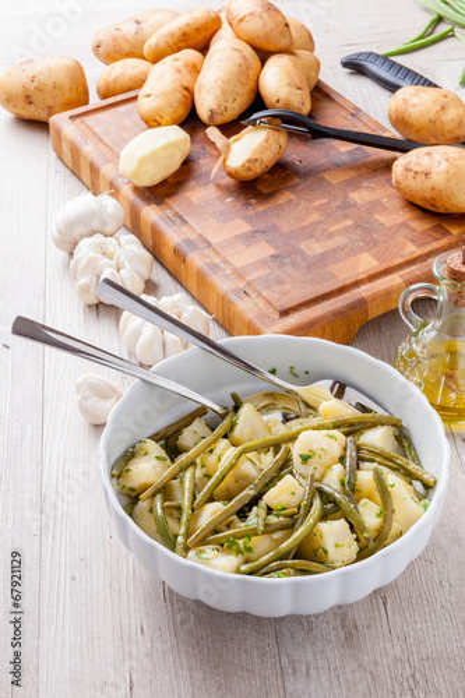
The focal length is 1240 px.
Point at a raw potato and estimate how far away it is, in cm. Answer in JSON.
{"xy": [129, 35], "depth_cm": 127.6}
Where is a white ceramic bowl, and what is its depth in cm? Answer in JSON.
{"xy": [218, 385], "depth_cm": 91.1}
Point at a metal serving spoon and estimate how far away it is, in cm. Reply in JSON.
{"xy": [200, 341], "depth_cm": 88.2}
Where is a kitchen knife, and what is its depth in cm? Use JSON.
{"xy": [384, 70], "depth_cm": 128.5}
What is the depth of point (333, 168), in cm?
113.1
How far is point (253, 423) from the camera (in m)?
0.867
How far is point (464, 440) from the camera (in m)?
0.934
